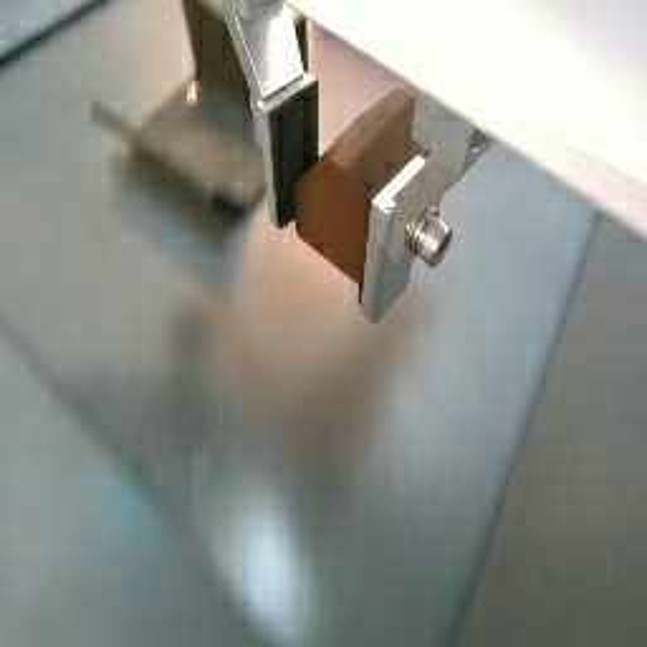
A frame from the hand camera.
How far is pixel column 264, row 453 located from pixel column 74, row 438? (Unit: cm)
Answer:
I'd say 9.6 cm.
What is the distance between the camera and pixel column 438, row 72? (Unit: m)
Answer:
It's 0.070 m away.
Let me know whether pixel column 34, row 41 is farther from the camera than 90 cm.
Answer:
no
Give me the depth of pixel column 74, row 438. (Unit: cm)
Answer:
Estimated at 19.8 cm.
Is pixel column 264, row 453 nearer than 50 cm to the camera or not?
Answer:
yes
